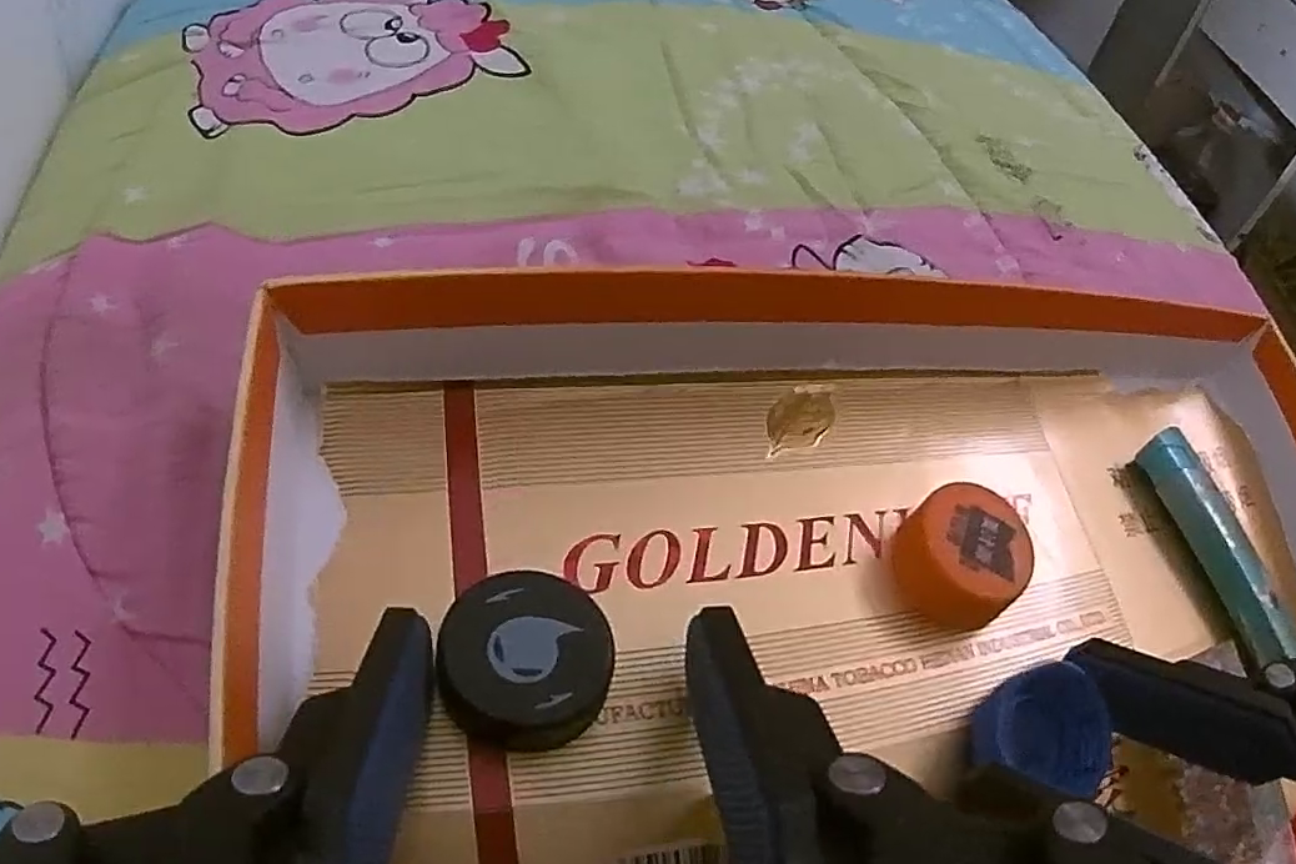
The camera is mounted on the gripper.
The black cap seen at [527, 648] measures 28 mm across.
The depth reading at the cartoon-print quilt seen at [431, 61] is 235 mm.
